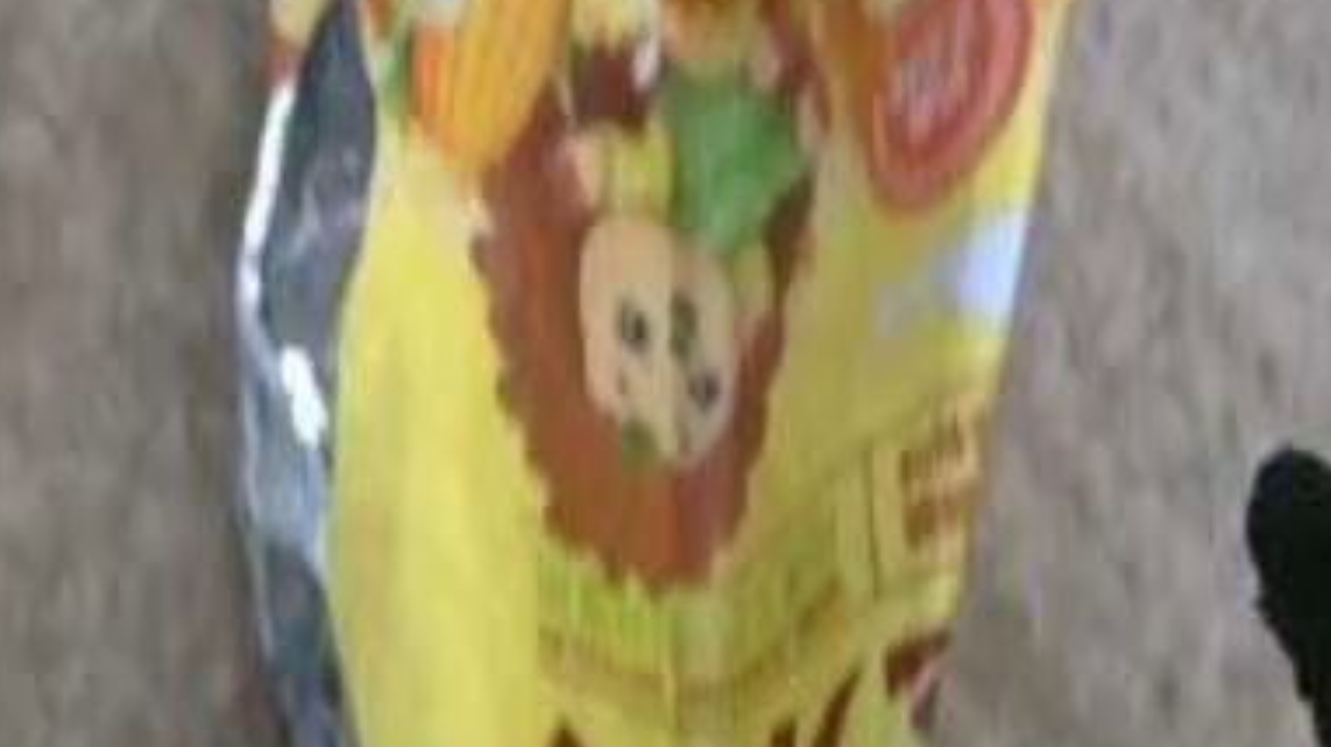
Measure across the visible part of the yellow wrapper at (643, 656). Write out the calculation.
Physical size ≈ 6.1 cm
Opposite edges: (257, 609), (936, 693)
Apparent size = √((936 − 257)² + (693 − 609)²) = 684 px
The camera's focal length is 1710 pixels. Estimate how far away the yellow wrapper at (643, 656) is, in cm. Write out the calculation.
Distance = focal length × physical size ÷ apparent size = 1710 × 6.1 ÷ 684 = 15.2 cm
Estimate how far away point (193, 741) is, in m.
0.170
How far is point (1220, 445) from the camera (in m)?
0.196
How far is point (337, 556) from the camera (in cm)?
15.6
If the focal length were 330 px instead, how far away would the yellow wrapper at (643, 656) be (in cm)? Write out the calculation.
Distance = focal length × physical size ÷ apparent size = 330 × 6.1 ÷ 684 = 2.9 cm
